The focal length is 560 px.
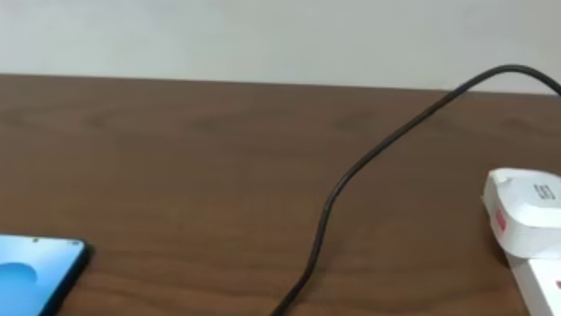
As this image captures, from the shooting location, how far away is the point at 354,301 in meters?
0.337

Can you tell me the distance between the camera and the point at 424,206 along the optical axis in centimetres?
42.3

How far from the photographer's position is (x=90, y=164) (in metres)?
0.480

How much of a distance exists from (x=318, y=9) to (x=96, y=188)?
0.955 ft

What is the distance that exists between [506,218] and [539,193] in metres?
0.026

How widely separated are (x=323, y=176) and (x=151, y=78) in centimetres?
27.4

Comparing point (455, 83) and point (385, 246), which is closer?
point (385, 246)

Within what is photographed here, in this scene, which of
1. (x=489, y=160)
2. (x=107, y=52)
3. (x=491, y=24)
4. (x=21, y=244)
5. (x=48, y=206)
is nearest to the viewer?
(x=21, y=244)

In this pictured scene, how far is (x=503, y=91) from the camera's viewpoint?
2.018 ft

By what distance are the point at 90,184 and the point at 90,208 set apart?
35 mm

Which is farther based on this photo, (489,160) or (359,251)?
(489,160)

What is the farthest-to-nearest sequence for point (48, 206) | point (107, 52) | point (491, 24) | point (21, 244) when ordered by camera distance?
point (107, 52)
point (491, 24)
point (48, 206)
point (21, 244)

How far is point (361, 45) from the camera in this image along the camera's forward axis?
23.54 inches

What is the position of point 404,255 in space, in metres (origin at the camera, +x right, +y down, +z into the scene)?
(0.084, 0.066, 0.374)

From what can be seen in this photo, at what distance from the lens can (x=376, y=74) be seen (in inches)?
24.08

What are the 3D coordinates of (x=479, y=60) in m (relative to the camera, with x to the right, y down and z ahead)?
(0.214, -0.104, 0.594)

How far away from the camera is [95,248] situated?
0.382 meters

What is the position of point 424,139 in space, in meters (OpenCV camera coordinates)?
(0.135, -0.017, 0.518)

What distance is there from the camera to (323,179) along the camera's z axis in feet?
1.502

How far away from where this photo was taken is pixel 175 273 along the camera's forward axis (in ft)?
1.179

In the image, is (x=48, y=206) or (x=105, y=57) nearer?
(x=48, y=206)

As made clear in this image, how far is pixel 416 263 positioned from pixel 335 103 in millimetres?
256

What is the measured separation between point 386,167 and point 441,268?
131mm
